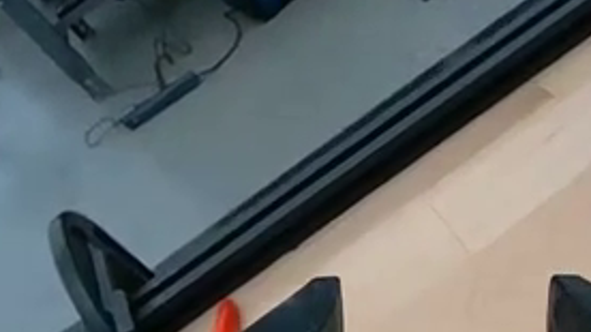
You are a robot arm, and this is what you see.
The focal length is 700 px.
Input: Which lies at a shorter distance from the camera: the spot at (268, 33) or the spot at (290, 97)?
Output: spot at (290, 97)
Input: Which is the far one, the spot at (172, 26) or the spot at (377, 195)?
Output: spot at (172, 26)
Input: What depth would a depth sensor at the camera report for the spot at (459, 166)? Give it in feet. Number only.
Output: 1.0
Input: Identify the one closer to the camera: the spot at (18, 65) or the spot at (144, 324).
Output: spot at (144, 324)
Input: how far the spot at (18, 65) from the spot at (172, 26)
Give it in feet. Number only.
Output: 3.2
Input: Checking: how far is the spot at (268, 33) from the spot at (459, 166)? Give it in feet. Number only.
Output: 6.6
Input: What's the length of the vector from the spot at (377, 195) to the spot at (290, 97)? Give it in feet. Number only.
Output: 5.4
